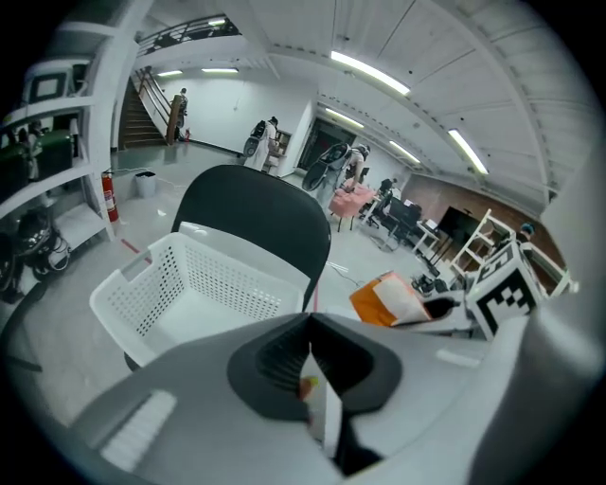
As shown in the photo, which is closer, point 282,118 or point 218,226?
point 218,226

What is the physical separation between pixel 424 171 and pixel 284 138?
5.20 metres

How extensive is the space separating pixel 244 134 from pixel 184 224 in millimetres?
4270

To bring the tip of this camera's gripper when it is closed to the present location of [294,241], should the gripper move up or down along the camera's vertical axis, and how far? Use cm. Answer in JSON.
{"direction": "up", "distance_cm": 5.5}

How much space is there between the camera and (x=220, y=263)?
0.30m

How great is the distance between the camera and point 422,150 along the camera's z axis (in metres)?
3.32

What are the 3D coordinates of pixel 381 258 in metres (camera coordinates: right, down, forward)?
(1.219, 0.275, 2.212)

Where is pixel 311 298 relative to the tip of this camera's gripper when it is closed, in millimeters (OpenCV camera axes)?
(25, 388, 943)

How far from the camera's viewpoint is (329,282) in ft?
4.21

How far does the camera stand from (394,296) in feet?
0.56

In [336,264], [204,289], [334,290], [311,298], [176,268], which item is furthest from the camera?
[336,264]

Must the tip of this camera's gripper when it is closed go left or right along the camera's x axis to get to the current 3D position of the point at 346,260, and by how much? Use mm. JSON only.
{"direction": "right", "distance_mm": 465}

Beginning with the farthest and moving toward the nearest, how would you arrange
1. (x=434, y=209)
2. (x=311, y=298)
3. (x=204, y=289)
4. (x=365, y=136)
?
(x=365, y=136), (x=434, y=209), (x=311, y=298), (x=204, y=289)

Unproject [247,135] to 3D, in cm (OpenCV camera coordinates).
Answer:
(-163.3, -287.9, 318.8)

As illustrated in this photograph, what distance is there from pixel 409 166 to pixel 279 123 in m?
5.15

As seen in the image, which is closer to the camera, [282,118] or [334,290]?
[334,290]

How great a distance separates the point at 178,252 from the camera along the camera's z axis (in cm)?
29.0

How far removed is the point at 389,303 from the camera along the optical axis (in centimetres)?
17.1

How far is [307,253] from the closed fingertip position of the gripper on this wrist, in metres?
0.25

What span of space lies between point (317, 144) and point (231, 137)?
3242 millimetres

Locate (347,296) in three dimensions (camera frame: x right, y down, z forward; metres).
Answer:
(0.365, 0.495, 1.223)

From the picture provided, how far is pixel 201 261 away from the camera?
306 millimetres

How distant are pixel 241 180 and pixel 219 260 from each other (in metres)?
0.20

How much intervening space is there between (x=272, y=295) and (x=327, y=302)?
867 mm

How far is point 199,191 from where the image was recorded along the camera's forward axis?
1.039ft

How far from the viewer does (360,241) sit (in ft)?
7.96

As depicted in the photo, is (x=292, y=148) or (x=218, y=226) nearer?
(x=218, y=226)
